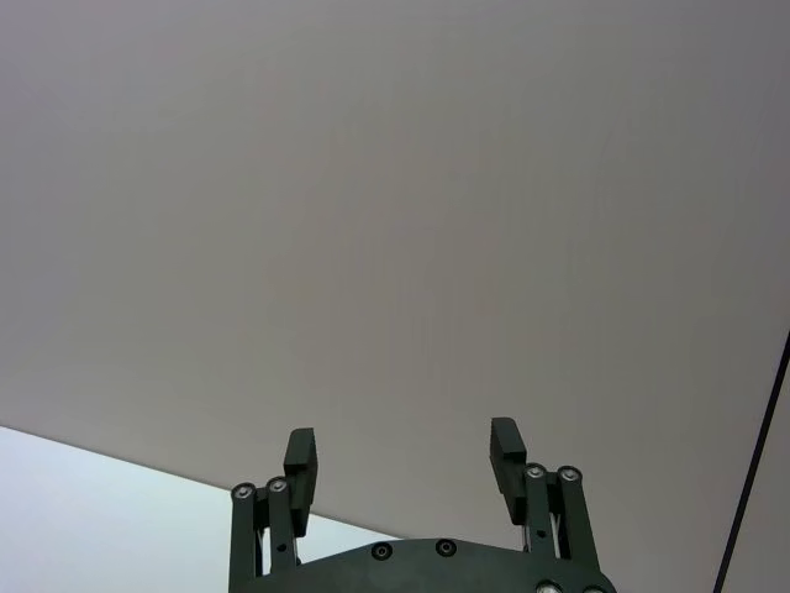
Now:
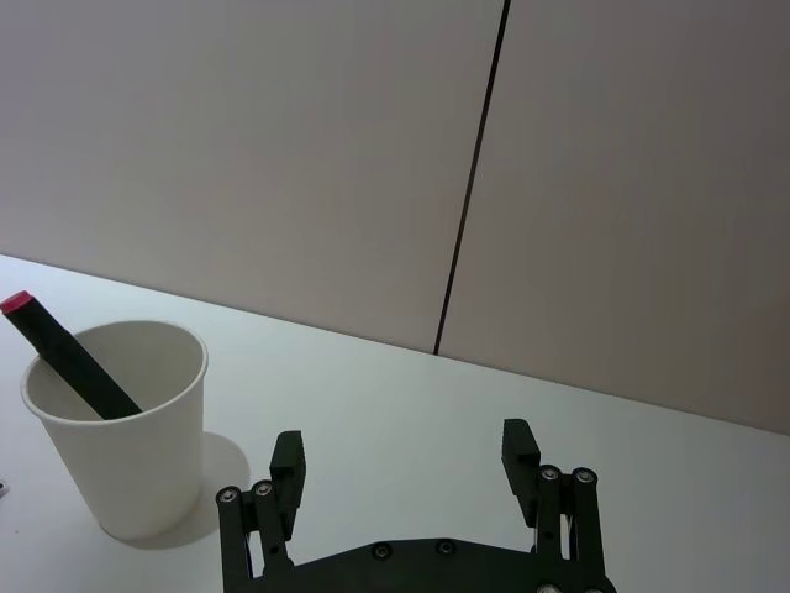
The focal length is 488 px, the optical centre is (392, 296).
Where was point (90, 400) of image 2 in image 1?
out of view
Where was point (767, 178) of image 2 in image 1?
out of view
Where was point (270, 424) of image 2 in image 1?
out of view
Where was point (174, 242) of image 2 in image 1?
[336, 448]
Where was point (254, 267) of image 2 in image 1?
[440, 483]
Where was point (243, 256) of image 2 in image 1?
[426, 469]
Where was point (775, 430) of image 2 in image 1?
out of view
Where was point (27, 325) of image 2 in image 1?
out of view
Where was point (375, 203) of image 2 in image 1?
[625, 409]
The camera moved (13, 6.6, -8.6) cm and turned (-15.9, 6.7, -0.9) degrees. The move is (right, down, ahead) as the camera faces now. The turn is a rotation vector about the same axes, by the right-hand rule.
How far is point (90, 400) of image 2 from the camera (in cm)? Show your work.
In image 1: out of view, so can't triangulate
Estimated depth ≈ 27.7 cm
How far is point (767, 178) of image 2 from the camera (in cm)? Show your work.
In image 1: out of view, so can't triangulate
Estimated depth ≈ 34.8 cm
